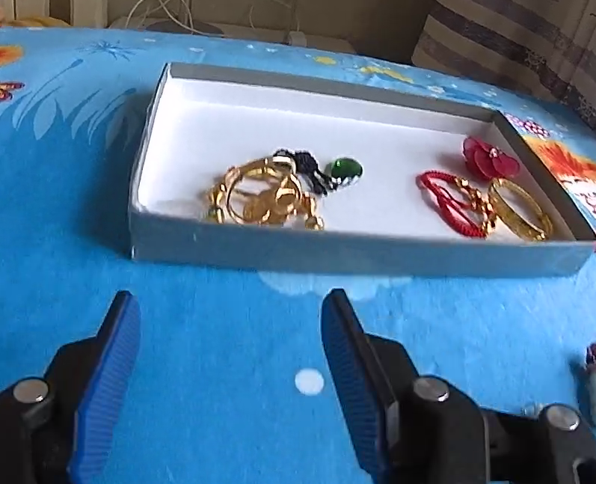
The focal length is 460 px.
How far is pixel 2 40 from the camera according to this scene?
34.6 centimetres

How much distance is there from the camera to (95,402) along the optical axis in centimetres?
7.7

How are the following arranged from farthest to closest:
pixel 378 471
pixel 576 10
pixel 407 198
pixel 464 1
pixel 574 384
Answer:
1. pixel 464 1
2. pixel 576 10
3. pixel 407 198
4. pixel 574 384
5. pixel 378 471

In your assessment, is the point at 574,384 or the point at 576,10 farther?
the point at 576,10

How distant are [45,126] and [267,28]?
0.738 m

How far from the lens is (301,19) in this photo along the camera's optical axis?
91.6 centimetres

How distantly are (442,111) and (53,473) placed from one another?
1.266 ft

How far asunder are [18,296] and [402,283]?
0.645 ft

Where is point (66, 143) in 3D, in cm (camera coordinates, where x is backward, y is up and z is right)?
(-27.0, 6.3, -15.1)

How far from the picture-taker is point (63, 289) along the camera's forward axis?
196 mm

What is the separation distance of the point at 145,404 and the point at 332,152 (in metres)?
0.219

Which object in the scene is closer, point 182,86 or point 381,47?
point 182,86

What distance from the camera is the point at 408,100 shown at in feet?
1.200

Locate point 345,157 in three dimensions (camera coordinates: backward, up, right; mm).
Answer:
(-310, 57, 33)

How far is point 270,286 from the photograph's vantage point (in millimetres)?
229

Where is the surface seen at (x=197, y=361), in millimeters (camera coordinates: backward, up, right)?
(-190, -52, -41)

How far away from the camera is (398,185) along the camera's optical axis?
31.3 cm

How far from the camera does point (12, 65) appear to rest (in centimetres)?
31.4

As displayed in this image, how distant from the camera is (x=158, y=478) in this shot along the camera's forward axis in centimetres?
15.0

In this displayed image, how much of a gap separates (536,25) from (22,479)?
828 millimetres

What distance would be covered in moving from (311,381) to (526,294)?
0.157 metres

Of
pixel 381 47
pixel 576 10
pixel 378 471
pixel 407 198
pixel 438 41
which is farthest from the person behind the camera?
pixel 381 47

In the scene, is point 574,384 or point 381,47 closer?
point 574,384
